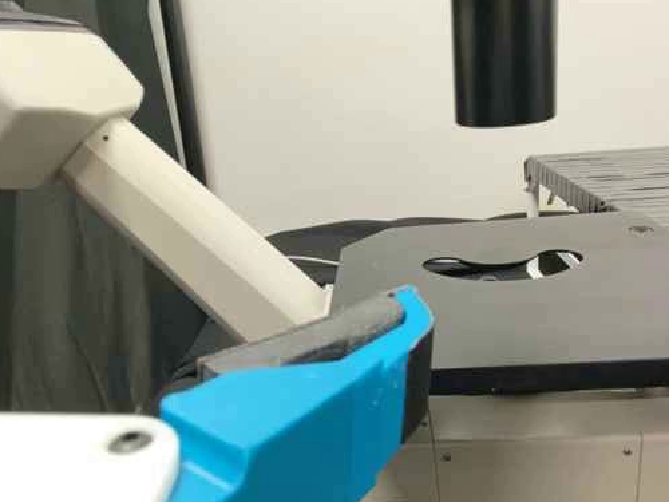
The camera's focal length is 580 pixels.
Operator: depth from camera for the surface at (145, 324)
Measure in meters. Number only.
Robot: 1.050
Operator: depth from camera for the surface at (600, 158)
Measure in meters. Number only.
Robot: 0.659
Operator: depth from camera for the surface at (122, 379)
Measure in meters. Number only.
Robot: 0.993
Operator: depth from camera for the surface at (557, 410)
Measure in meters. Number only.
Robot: 0.270
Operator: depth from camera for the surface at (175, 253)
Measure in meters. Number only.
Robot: 0.287
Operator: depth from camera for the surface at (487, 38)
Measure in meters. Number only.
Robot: 0.231
